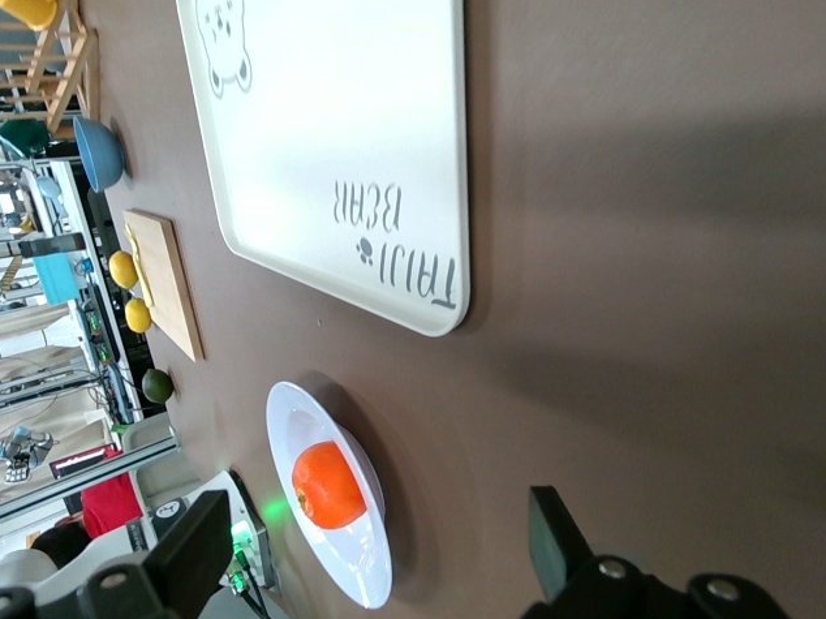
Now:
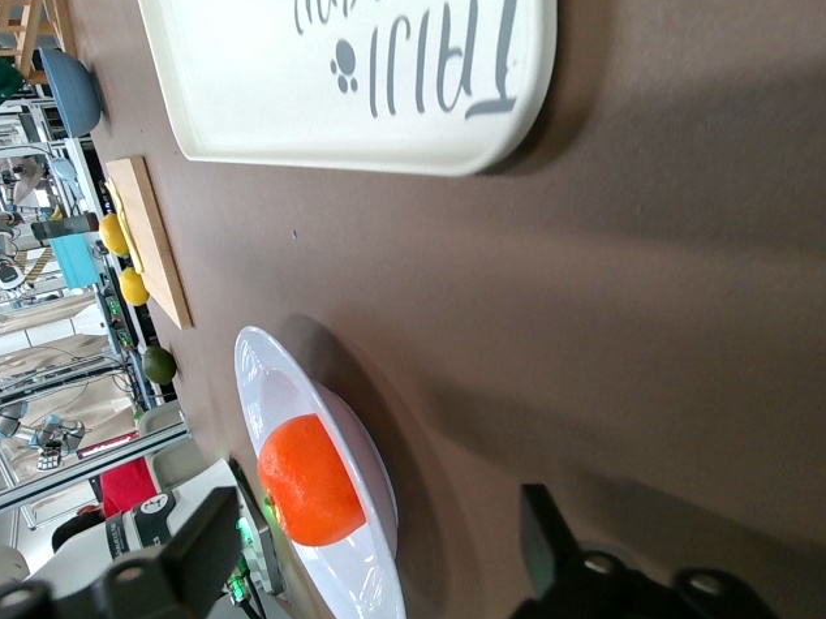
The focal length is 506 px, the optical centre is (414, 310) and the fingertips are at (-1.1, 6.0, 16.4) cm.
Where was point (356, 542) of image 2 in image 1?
[353, 530]
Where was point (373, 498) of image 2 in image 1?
[374, 497]
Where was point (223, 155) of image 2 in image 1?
[264, 262]
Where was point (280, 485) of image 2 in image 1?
[311, 488]
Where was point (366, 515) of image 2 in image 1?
[368, 508]
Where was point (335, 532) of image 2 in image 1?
[344, 520]
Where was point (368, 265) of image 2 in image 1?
[373, 355]
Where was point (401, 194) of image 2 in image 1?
[397, 329]
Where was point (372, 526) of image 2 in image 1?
[372, 515]
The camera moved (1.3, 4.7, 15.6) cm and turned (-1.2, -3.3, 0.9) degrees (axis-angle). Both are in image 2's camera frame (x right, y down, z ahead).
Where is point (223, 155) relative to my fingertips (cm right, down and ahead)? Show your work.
Match in image 1: (264, 262)
Lens distortion: small
With the camera's turn undone = (264, 262) rotated by (1.2, 3.3, -0.9) degrees = (294, 254)
Shift in y = 254 - 155 = 99 px
Pixels from centre = 254 - 310 = -56 px
Depth = (focal length * move down - pixels from centre * move ahead) / shift = (506 * 4.7 - (-56) * 15.6) / 99 = (2378.2 - (-873.6)) / 99 = 3251.8 / 99 = 32.8 cm
Right of the camera = (x - centre x) * depth / focal length = (223 - 414) * 32.8 / 506 = -12.4 cm
Down from the camera = (y - centre y) * depth / focal length = (155 - 310) * 32.8 / 506 = -10.0 cm
Offset = (right, down, depth) - fingertips = (-12.4, -10.0, 32.8) - (-1.1, 6.0, 16.4) = (-11.3, -16.0, 16.4) cm
Between the fingers? no
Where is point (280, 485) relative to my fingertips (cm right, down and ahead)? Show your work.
Match in image 1: (311, 488)
Lens distortion: small
With the camera's turn undone = (311, 488) rotated by (1.2, 3.3, -0.9) degrees = (344, 476)
Shift in x = 344 - 280 = 64 px
Pixels from centre = 344 - 414 = -70 px
Depth = (focal length * move right - pixels from centre * move ahead) / shift = (506 * 1.3 - (-70) * 15.6) / 64 = (657.8 - (-1092)) / 64 = 1749.8 / 64 = 27.3 cm
Right of the camera = (x - centre x) * depth / focal length = (280 - 414) * 27.3 / 506 = -7.2 cm
Down from the camera = (y - centre y) * depth / focal length = (485 - 310) * 27.3 / 506 = 9.4 cm
Offset = (right, down, depth) - fingertips = (-7.2, 9.4, 27.3) - (-1.1, 6.0, 16.4) = (-6.1, 3.4, 10.9) cm
Between the fingers? no
